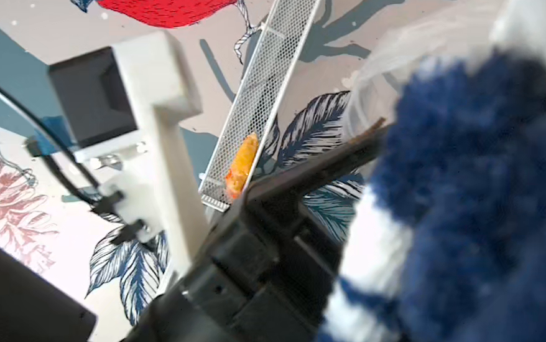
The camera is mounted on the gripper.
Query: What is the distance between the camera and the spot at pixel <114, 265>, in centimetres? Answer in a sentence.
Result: It's 61.5 cm away.
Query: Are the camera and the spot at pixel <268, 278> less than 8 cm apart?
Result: no
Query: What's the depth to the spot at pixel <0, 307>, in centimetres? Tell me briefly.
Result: Roughly 16.8 cm from the viewpoint.
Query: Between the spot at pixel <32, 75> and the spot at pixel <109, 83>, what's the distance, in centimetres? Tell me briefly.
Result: Best guess: 52.8 cm.
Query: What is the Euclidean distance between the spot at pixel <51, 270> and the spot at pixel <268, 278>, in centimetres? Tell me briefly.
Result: Best guess: 55.8 cm.
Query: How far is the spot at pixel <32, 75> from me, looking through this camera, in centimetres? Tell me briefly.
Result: 61.9 cm from the camera.
